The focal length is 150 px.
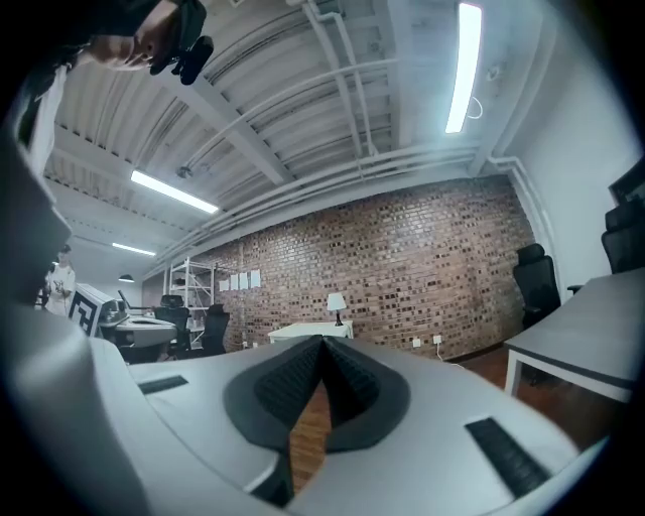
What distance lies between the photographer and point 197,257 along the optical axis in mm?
3247

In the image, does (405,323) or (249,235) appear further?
(249,235)

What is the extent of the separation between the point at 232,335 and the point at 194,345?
95.7cm

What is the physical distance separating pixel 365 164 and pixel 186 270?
11.117 feet

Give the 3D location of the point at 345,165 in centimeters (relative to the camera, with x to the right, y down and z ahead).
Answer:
(28.1, -109.5, 163.1)

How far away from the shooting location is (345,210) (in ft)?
6.874

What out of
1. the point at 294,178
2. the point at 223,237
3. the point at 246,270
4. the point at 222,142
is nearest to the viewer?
the point at 222,142

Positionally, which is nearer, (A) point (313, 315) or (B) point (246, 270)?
(A) point (313, 315)

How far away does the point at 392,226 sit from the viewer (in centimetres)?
182.6

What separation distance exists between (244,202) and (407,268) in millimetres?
2917

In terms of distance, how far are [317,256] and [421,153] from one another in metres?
1.961

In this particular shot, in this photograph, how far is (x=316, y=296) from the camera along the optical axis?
78.43 inches

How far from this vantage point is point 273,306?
85.94 inches

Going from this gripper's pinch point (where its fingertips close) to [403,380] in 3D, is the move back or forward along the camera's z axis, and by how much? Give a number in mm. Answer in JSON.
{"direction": "back", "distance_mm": 41}

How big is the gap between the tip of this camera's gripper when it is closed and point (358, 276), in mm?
1825

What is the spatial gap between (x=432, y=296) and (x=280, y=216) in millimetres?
2492

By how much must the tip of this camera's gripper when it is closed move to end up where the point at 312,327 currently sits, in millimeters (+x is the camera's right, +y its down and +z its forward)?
(-97, 777, 1594)

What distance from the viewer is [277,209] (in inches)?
98.51

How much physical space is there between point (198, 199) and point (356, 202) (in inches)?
82.92

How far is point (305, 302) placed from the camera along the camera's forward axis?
202.8 cm

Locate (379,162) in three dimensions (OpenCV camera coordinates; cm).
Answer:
(77.8, -127.7, 177.0)

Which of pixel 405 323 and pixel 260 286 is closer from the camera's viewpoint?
pixel 405 323

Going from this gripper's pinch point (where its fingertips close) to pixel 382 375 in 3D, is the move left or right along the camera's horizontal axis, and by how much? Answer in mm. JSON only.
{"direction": "right", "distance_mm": 42}

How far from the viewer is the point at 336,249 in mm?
2029

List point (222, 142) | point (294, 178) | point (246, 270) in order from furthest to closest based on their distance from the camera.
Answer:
point (246, 270)
point (294, 178)
point (222, 142)

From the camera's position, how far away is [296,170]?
6.894 ft

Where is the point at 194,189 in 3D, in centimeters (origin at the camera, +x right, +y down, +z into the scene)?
(-215.5, -114.1, 197.7)
